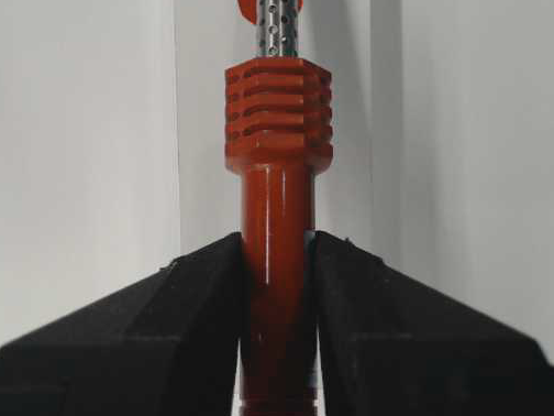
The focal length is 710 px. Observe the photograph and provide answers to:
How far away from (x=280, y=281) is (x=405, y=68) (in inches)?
4.10

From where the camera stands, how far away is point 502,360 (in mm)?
75

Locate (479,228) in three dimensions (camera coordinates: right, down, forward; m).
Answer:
(0.064, 0.006, 0.227)

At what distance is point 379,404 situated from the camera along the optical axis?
0.071 metres

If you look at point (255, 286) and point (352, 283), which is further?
point (255, 286)

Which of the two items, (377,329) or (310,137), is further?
(310,137)

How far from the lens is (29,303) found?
21.4 cm

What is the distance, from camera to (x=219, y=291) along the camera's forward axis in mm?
113

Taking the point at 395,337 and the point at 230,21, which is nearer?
the point at 395,337

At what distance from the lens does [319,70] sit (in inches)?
6.15

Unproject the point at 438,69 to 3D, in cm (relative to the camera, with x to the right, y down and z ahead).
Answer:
(5.0, -4.3, 22.5)

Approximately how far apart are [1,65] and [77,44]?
2.3 cm

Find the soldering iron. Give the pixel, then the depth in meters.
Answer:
(275, 131), 0.150 meters

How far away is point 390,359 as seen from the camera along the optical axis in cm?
7.6

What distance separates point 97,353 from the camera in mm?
77

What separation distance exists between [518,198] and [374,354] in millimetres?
166

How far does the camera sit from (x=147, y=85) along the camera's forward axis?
217 mm

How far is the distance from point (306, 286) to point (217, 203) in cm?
6.2
